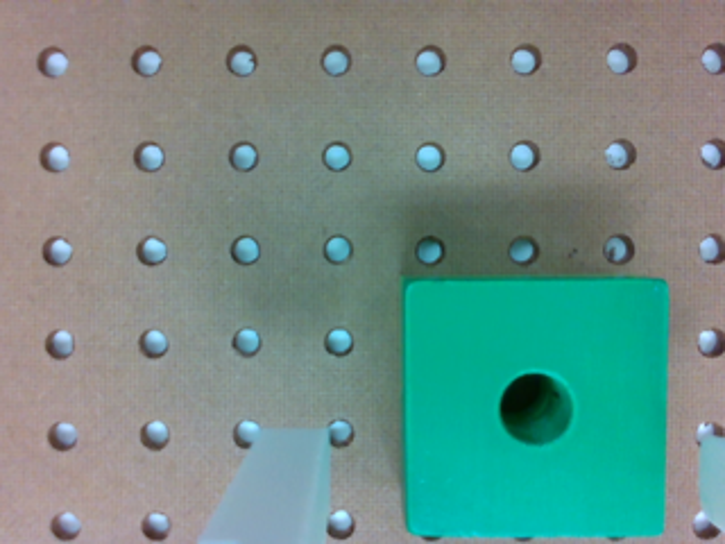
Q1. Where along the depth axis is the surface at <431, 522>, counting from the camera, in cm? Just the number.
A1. 16.2

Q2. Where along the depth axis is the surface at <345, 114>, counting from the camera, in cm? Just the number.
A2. 18.7

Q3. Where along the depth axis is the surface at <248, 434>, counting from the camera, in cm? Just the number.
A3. 19.3

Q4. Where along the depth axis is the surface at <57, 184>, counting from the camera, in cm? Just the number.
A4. 18.9

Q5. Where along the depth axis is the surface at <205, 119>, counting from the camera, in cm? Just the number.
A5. 18.7

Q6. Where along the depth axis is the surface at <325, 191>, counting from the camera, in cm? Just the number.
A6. 18.8

